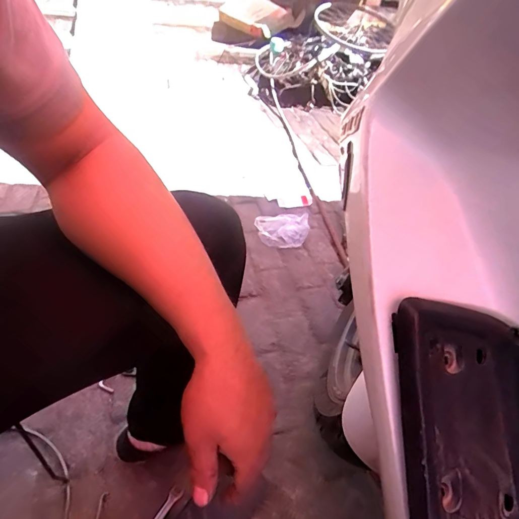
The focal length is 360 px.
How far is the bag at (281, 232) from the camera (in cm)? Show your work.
Endpoints: (258, 233), (309, 229)
Real size ≈ 18.0 cm
Size in the image = √((309 - 258)² + (233 - 229)²) = 51 px
Depth = focal length × real size / size in the image = 360 × 18.0 / 51 = 127.1 cm
